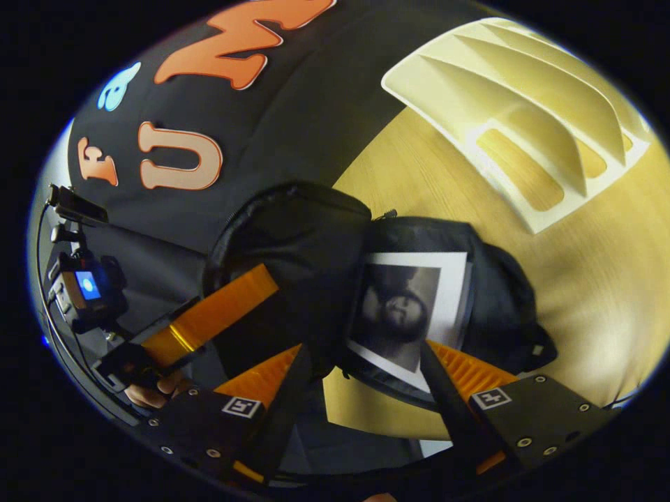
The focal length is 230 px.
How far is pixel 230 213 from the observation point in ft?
2.519

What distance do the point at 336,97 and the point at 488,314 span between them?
1.893ft

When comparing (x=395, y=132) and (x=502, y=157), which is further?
(x=395, y=132)

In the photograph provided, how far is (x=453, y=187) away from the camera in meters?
0.287

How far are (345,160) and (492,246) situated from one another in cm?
54.6

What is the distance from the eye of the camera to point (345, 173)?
666 mm

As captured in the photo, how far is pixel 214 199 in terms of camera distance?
2.244 ft

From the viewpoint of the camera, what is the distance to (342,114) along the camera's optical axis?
1.573 ft

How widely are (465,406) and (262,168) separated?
71.2 centimetres

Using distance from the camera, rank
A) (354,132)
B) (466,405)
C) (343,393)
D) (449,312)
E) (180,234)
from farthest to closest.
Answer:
(180,234)
(354,132)
(343,393)
(449,312)
(466,405)

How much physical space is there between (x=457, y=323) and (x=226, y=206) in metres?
0.792

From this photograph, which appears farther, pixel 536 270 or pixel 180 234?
pixel 180 234

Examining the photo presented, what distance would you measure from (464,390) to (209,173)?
30.16 inches

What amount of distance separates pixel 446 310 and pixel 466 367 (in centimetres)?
11.7

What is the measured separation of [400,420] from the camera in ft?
0.816

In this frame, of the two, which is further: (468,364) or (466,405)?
(468,364)

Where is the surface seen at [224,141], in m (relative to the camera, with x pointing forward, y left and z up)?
(0.488, 0.308, 0.338)

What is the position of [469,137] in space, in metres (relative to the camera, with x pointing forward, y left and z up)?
(0.258, -0.201, 0.202)

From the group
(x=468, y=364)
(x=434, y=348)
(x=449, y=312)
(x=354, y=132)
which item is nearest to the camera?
(x=468, y=364)

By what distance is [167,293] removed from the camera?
2.166ft

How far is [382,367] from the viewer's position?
0.849 feet

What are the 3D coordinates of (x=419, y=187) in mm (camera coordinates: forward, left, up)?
(357, -146, 128)

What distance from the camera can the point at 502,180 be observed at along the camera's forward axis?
0.689 ft
